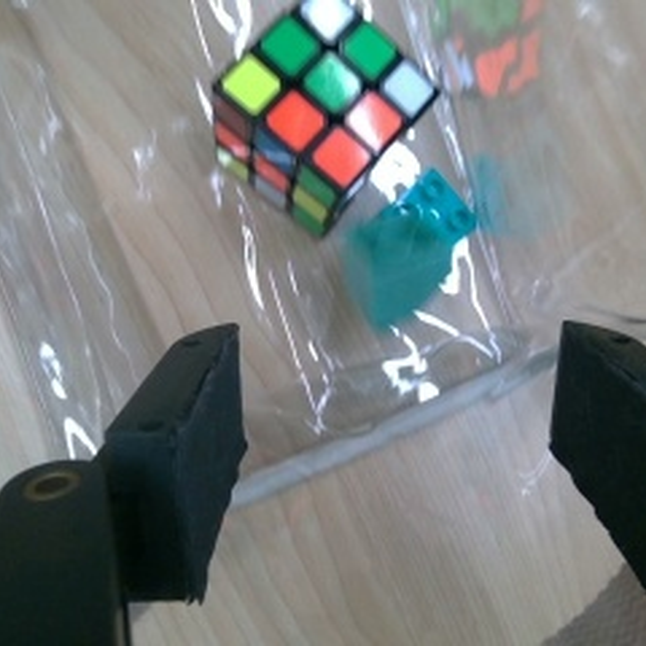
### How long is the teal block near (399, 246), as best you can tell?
0.060 meters.

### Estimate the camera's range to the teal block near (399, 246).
0.237 meters.

